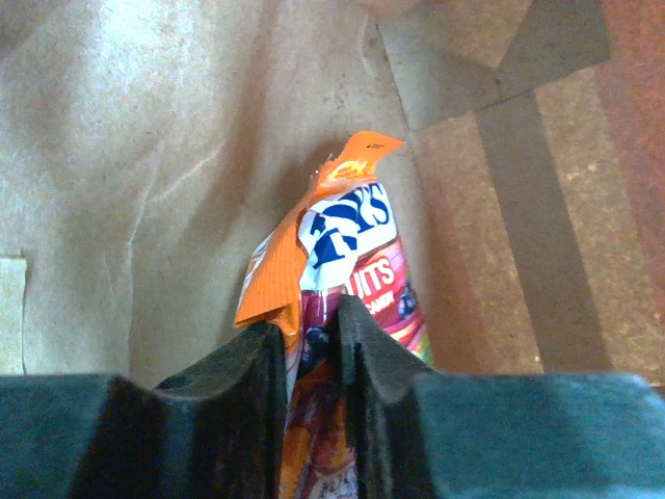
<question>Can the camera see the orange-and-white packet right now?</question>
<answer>Yes</answer>
